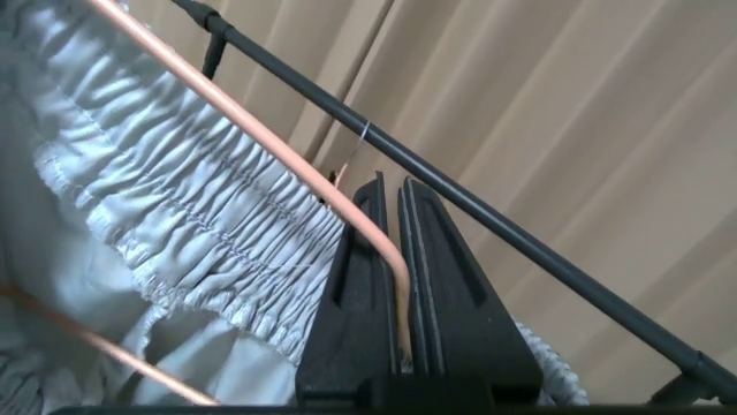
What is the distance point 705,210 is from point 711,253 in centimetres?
5.8

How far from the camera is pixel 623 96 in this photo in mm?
474

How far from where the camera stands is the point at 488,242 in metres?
0.62

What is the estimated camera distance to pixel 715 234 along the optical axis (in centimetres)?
47.3

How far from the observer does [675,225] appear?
1.602 feet

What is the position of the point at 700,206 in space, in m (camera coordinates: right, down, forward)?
(0.426, 0.001, 0.472)

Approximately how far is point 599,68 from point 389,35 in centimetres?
29.1

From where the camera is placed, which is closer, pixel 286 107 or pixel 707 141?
pixel 707 141

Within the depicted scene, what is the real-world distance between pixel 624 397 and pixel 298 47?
79.4 centimetres

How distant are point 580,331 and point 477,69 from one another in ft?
1.42

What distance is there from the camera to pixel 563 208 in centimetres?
53.9

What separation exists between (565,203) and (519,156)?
0.09m

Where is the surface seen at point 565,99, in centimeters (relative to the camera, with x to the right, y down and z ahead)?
(26.9, -14.3, 50.1)

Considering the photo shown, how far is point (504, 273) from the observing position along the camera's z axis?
0.61 metres

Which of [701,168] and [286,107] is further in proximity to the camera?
[286,107]

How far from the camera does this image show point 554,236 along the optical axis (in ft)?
1.83

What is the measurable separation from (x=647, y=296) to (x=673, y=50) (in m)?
0.33

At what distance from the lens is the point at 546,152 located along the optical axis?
52.8cm

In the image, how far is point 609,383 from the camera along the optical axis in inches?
23.26

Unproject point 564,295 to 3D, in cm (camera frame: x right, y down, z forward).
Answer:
(31.0, 13.9, 58.0)
